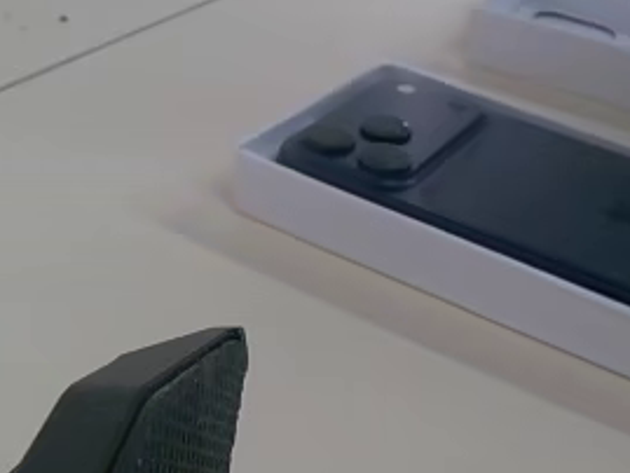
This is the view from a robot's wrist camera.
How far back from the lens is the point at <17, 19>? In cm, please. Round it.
39 cm
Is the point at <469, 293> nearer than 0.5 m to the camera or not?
yes
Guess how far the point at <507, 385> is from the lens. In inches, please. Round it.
9 in
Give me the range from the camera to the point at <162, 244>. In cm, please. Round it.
26 cm
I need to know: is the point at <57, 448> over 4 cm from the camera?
yes
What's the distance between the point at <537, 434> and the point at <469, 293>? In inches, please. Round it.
2 in
